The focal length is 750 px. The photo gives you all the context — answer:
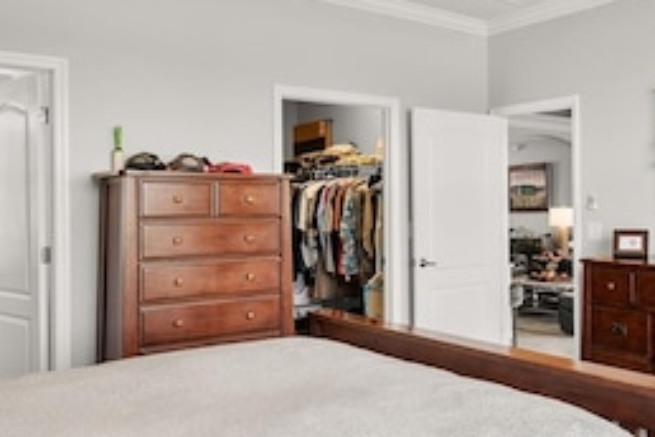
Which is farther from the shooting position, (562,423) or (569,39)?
(569,39)

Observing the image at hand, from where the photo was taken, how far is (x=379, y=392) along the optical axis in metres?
2.08

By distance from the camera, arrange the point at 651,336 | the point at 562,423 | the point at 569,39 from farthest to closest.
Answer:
the point at 569,39 > the point at 651,336 > the point at 562,423

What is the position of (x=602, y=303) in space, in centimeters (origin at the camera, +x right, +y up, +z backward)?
(160, -50, -417)

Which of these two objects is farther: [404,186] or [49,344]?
[404,186]

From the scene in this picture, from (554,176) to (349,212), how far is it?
12.4 ft

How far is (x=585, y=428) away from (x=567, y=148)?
6.99 metres

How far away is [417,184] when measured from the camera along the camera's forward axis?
194 inches

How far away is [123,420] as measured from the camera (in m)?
2.05

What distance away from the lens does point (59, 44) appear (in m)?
4.15

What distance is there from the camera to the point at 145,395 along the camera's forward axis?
7.58 ft

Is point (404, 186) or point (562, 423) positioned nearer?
point (562, 423)

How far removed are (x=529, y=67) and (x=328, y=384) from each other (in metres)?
3.59

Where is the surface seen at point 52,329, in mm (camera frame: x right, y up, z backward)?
(-1281, -529, -4172)

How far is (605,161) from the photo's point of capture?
4.54 meters

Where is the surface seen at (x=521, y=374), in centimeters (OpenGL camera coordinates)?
(57, -45, -214)

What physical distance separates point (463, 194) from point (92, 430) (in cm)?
354

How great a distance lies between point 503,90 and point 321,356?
11.1 ft

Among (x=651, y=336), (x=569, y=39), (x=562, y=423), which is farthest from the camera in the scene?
(x=569, y=39)

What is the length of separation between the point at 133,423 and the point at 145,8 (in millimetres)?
2889

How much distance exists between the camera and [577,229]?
4.72m

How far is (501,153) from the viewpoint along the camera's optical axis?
5289 mm

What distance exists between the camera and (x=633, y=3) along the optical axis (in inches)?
170
